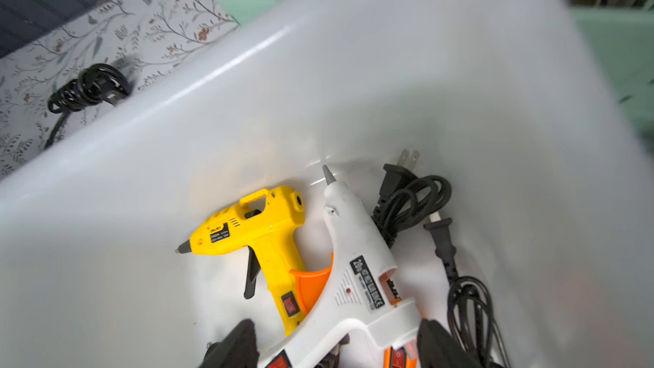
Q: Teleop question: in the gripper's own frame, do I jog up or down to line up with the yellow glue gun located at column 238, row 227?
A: down
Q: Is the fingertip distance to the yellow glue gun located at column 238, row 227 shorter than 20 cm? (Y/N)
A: Y
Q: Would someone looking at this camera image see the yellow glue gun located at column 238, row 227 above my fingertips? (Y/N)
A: Y
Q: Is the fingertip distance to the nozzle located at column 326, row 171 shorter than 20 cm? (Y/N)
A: Y
